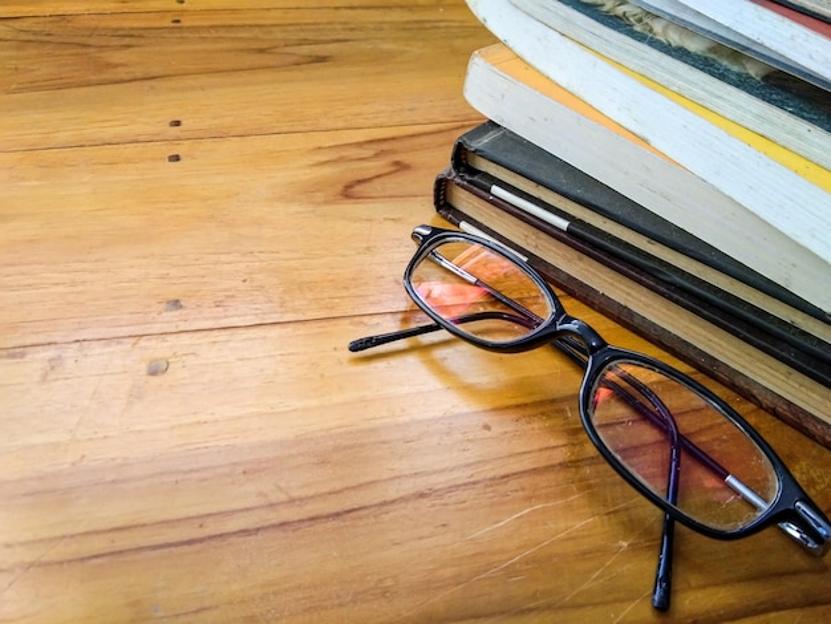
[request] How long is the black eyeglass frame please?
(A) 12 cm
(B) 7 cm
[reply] A
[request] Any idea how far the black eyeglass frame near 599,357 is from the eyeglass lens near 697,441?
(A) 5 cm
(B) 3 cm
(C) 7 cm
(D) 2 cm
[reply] B
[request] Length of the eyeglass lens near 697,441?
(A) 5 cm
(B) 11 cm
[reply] A
